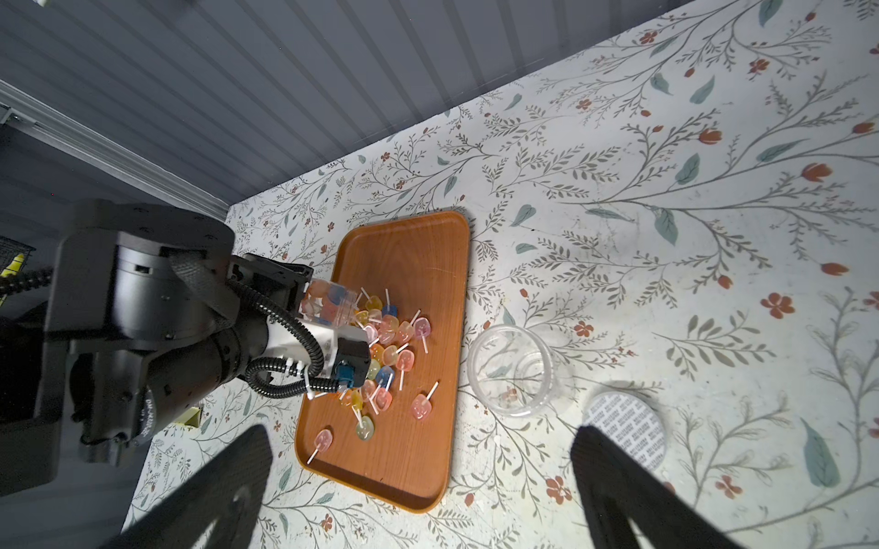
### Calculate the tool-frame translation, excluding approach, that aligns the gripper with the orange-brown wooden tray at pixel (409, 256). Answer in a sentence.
To line the gripper up with the orange-brown wooden tray at pixel (409, 256) in its own frame, it should move 2.6 centimeters left and 8.0 centimeters down.

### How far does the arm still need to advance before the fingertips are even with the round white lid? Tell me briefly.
9.8 centimeters ahead.

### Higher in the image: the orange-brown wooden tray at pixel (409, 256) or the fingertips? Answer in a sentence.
In the image, the orange-brown wooden tray at pixel (409, 256) appears higher than the fingertips.

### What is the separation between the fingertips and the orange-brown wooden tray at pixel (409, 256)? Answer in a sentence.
The fingertips are 32.1 centimeters from the orange-brown wooden tray.

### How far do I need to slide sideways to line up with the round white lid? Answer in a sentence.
It comes to 14.9 centimeters right.

